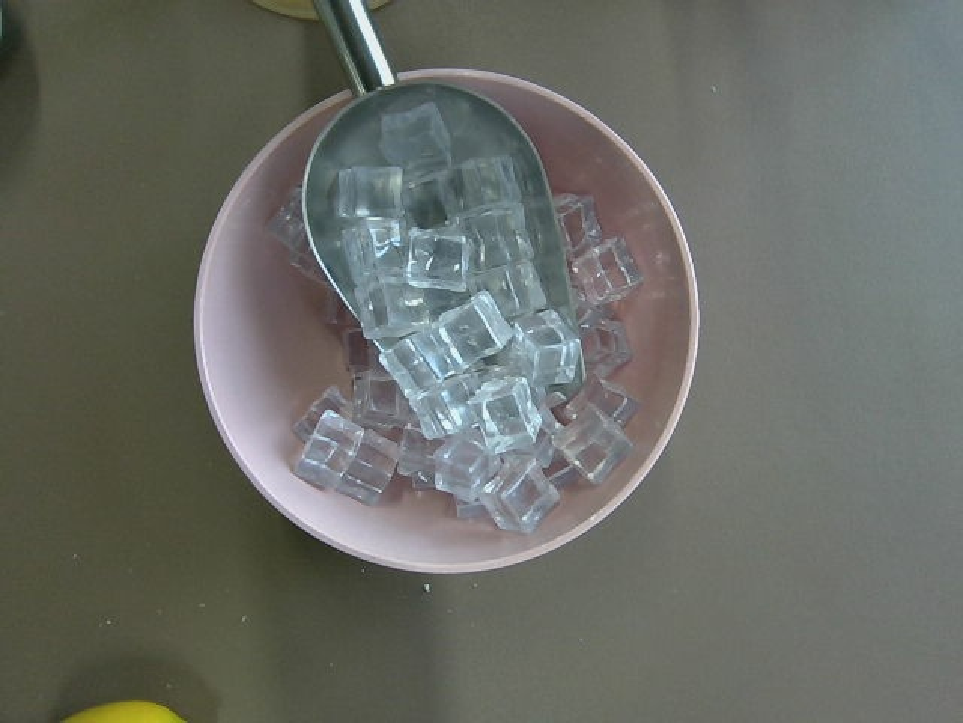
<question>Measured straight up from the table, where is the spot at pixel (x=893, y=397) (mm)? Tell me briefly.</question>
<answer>Its height is 0 millimetres.</answer>
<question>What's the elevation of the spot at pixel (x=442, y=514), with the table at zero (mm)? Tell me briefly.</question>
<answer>It's 49 millimetres up.</answer>
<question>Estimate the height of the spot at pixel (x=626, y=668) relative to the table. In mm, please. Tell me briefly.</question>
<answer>Its height is 0 millimetres.</answer>
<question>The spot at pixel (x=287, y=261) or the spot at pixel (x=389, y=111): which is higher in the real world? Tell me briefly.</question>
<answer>It's the spot at pixel (x=389, y=111).</answer>
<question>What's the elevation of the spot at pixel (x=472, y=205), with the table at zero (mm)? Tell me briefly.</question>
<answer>It's 87 millimetres up.</answer>
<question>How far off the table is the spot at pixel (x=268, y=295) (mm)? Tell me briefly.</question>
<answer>It's 56 millimetres up.</answer>
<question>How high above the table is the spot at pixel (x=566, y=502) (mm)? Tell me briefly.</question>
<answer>It's 72 millimetres up.</answer>
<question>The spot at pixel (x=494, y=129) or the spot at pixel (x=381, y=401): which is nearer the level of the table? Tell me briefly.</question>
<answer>The spot at pixel (x=381, y=401) is lower.</answer>
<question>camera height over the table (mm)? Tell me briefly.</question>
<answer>It's 368 millimetres up.</answer>
